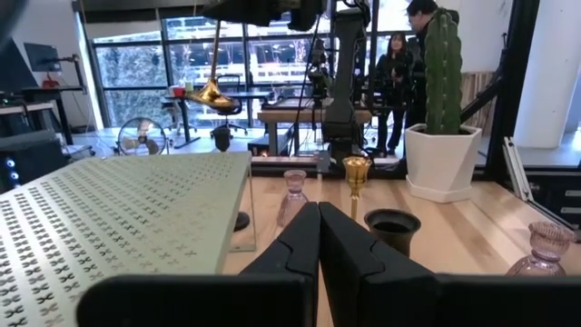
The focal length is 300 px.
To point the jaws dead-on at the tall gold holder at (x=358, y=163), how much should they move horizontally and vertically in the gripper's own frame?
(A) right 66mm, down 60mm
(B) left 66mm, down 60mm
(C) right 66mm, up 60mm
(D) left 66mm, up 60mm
A
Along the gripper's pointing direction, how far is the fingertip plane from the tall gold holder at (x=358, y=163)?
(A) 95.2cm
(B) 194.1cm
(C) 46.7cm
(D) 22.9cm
D
